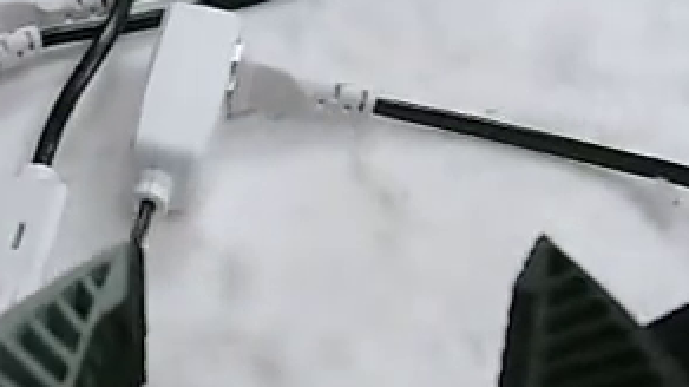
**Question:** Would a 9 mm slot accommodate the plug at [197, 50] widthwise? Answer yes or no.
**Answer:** No.

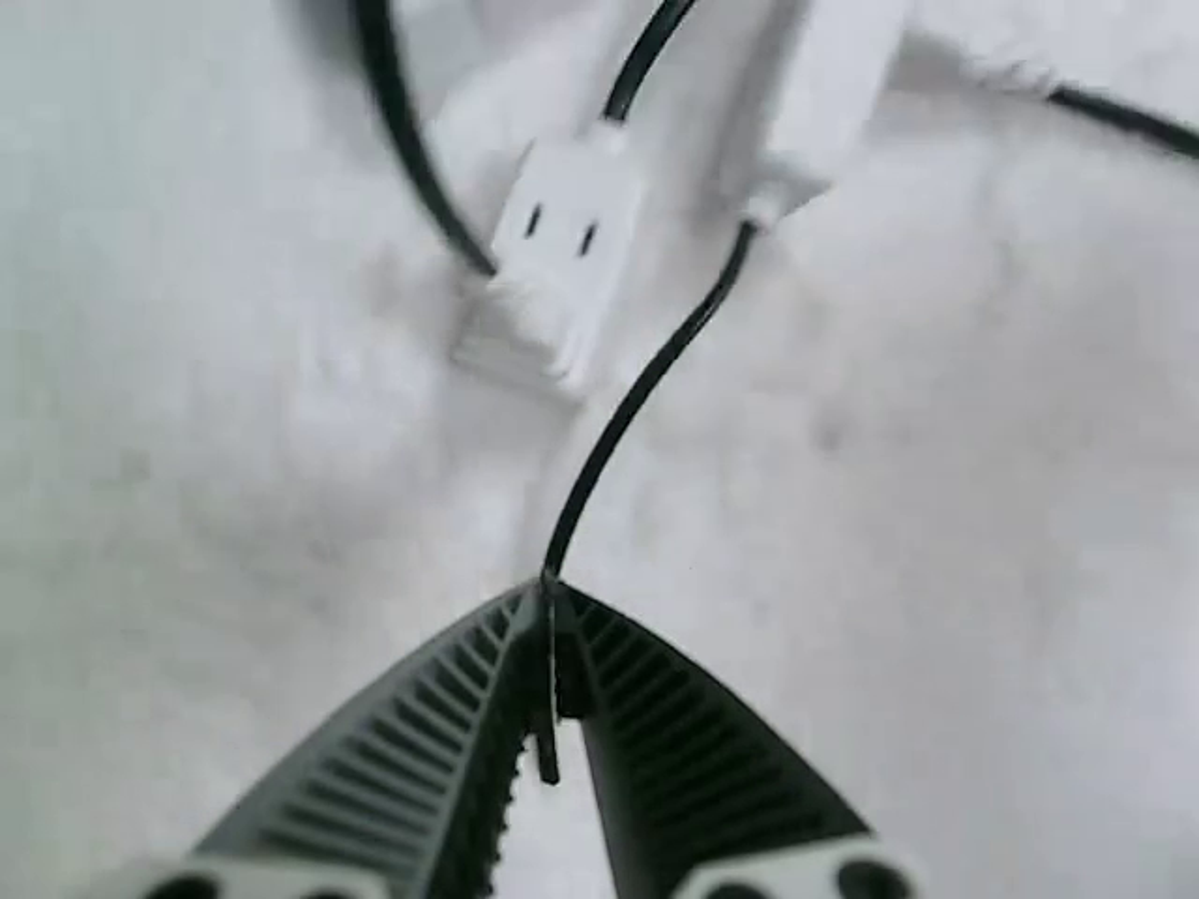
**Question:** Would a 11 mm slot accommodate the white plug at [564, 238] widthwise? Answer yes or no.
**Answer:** No.

